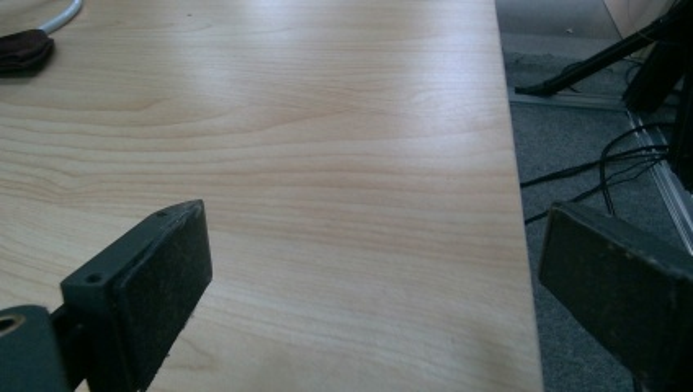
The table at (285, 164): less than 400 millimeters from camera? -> Yes
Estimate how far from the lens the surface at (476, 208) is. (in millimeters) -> 151
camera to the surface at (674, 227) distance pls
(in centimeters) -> 86.0
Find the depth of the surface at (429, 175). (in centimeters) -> 16.4
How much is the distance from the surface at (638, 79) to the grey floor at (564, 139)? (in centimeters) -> 30.5
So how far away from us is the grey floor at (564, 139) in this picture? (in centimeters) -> 107.8
